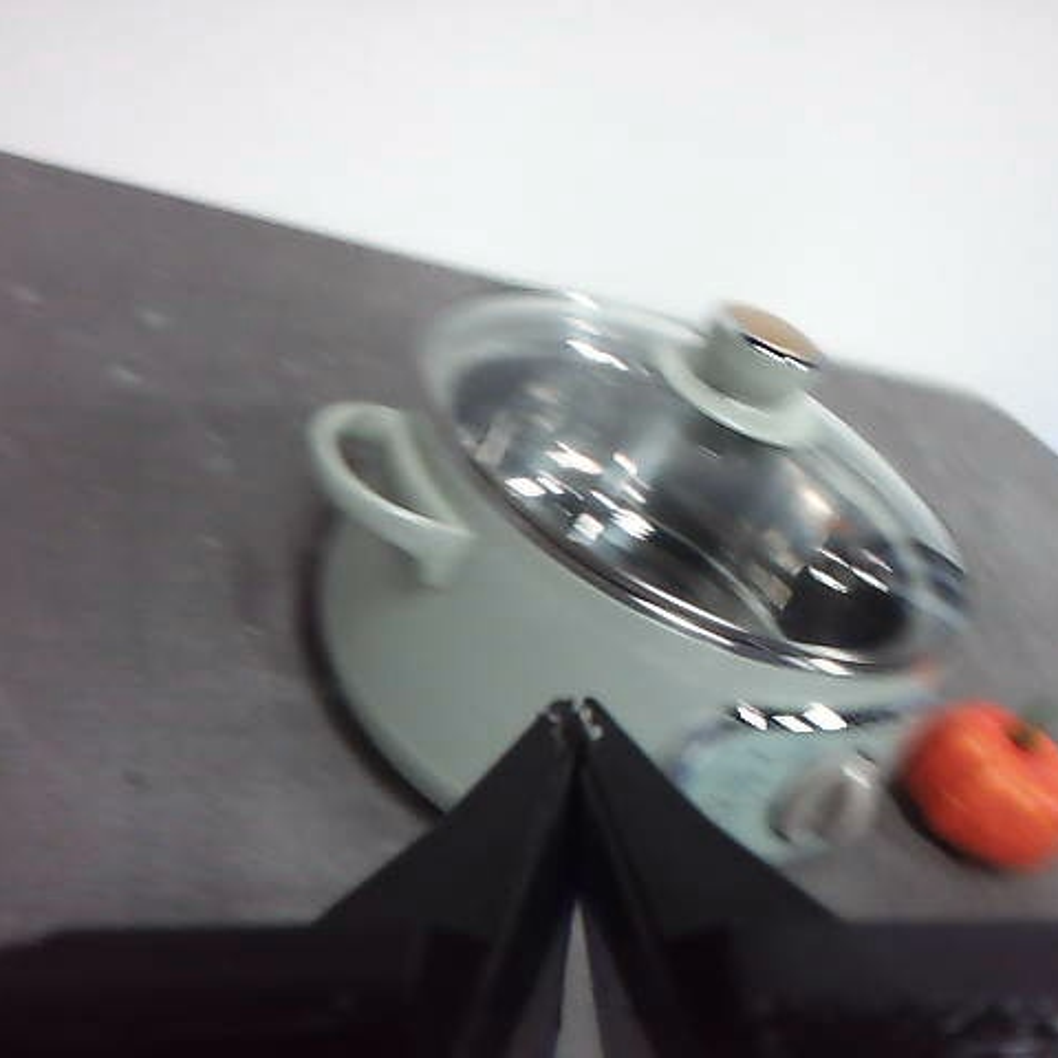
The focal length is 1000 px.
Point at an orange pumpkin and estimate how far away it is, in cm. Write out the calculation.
Pixel: (990, 783)
Opposite edges: (943, 839), (1046, 736)
Size in the image = √((1046 − 943)² + (839 − 736)²) = 146 px
Physical size ≈ 7.4 cm
Depth = focal length × physical size / size in the image = 1000 × 7.4 / 146 = 50.7 cm
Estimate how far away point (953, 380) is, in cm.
118.7
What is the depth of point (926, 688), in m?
0.35
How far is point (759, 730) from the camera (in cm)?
31.1
